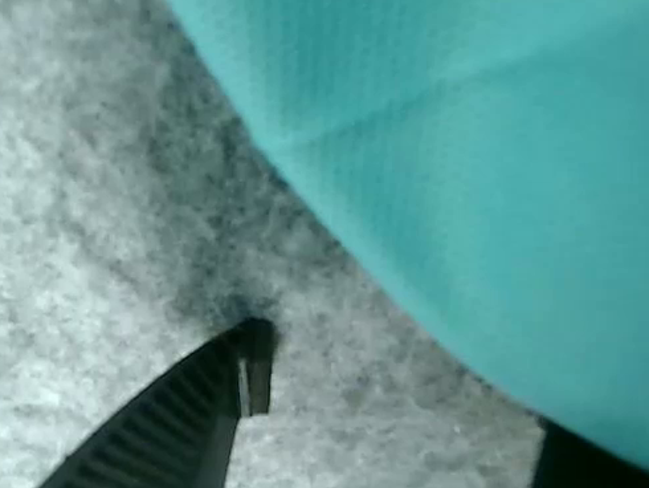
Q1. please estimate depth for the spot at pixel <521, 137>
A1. 88 mm

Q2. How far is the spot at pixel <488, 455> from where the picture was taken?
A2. 139 mm

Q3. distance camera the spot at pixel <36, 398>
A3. 118 mm

